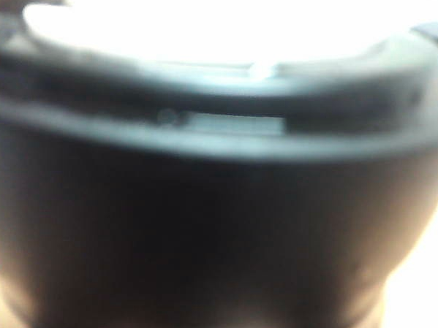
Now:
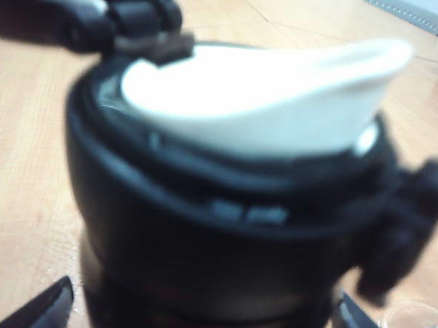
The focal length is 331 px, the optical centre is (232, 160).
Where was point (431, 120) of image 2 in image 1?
out of view
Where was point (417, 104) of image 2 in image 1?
out of view
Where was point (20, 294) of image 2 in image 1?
out of view
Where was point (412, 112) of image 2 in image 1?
out of view
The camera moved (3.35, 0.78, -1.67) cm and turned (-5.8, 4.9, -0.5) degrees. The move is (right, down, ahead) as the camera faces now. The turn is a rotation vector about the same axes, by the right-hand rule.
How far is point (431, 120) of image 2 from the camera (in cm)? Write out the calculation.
Match in image 1: out of view, so can't triangulate
Estimated depth ≈ 57.4 cm
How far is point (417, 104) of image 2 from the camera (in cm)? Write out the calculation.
Match in image 1: out of view, so can't triangulate
Estimated depth ≈ 63.1 cm
